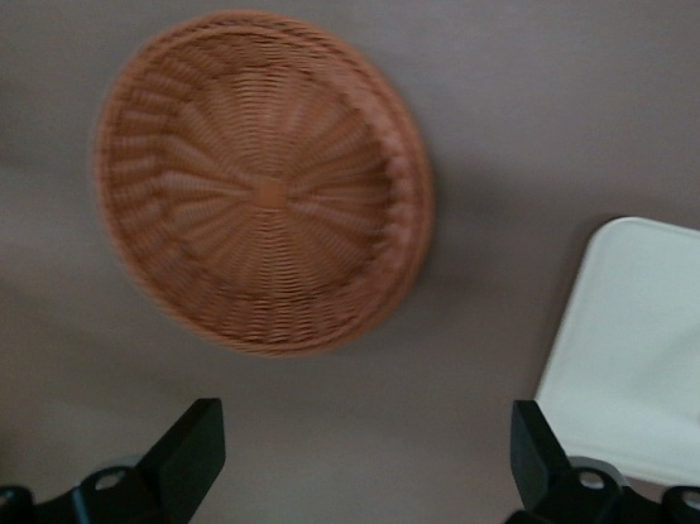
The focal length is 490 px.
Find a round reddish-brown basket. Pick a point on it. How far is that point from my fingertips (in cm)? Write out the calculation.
Where the fingertips would meet: at (371, 407), depth ≈ 16.3 cm
Round reddish-brown basket: at (262, 168), depth ≈ 44.4 cm
Ahead = object depth − fingertip depth = 44.4 − 16.3 = 28.1 cm
Right of the fingertips ≈ -12.0 cm
Down from the fingertips ≈ -12.7 cm
Straight-line distance = √(ahead² + right² + down²) = √(28.1² + (-12.0)² + (-12.7)²) = 33.1 cm
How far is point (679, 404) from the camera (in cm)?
48.4
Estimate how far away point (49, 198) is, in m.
0.484
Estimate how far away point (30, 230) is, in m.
0.497
